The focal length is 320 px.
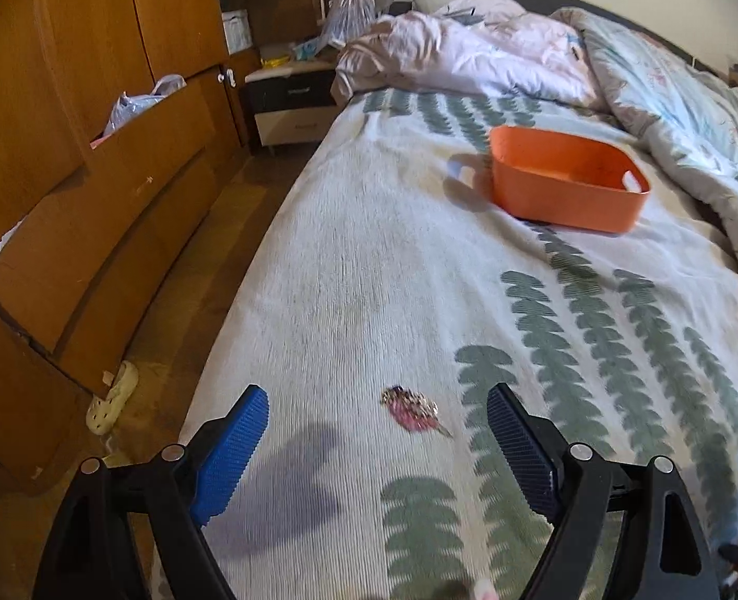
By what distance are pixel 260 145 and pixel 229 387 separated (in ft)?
4.885

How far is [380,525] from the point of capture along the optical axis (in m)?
0.154

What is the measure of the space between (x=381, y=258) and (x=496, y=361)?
13.3 cm

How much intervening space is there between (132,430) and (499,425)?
882mm

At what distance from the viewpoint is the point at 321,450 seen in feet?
0.605

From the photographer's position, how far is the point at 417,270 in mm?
276

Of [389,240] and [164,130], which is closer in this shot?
[389,240]

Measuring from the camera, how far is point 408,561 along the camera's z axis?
13.9 cm

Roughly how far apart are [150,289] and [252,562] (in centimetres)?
83.6

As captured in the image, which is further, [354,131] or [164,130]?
[164,130]

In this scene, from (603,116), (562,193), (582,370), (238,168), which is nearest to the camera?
(582,370)

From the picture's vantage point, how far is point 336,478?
0.565ft

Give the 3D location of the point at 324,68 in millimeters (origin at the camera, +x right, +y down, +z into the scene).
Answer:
(-175, -898, 1012)

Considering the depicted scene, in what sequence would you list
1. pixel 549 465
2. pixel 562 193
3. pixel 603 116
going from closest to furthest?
pixel 549 465, pixel 562 193, pixel 603 116

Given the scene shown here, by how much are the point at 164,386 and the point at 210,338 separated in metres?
0.185

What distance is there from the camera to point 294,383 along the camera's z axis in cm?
22.0

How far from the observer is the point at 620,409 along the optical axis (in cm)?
18.1

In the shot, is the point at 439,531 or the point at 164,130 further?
the point at 164,130

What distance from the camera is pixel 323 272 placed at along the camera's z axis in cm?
28.9

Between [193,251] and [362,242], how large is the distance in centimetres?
92.5

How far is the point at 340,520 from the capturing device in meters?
0.156

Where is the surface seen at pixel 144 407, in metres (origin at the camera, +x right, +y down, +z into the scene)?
(-0.583, 0.277, 0.657)

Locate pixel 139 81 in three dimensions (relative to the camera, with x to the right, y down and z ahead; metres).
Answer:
(-0.704, -0.670, 0.623)
